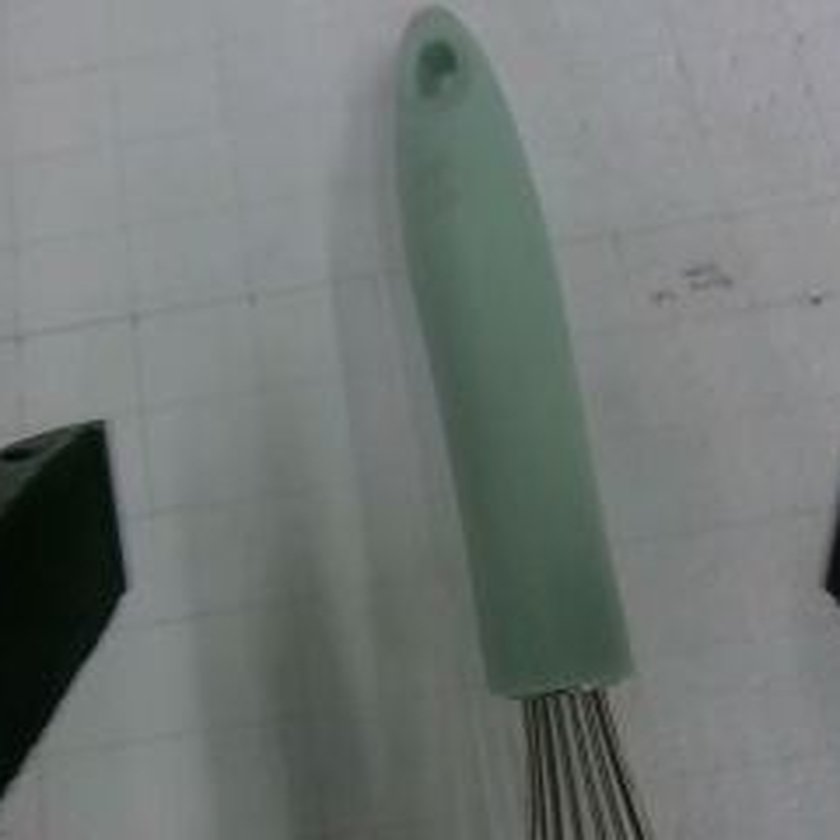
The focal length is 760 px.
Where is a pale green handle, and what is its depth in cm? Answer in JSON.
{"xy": [554, 638], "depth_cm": 11.0}
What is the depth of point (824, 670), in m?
0.13
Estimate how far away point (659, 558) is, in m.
0.14
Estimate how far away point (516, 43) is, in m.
0.16
